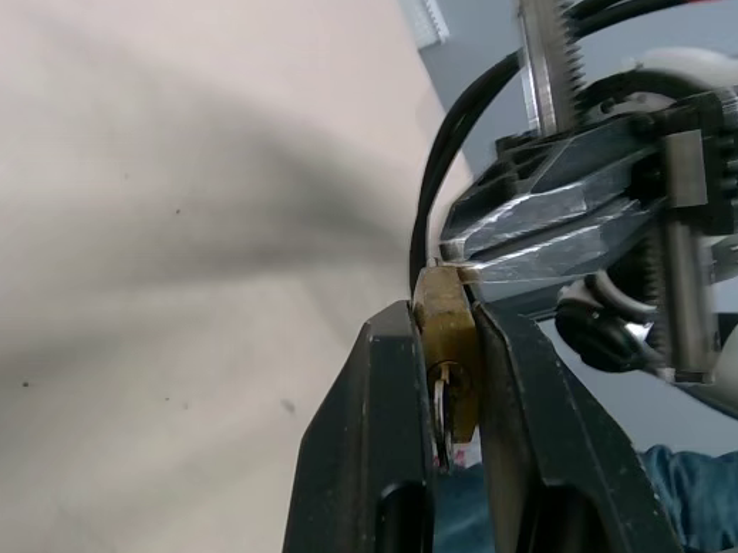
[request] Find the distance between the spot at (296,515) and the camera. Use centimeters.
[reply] 6.1 centimeters
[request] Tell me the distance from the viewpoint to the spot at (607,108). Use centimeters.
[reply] 14.5 centimeters
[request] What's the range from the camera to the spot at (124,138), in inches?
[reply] 7.8 inches
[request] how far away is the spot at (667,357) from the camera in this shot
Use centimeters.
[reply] 14.7 centimeters
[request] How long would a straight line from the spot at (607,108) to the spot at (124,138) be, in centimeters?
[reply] 15.7 centimeters
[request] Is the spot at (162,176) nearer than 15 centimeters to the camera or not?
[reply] nope
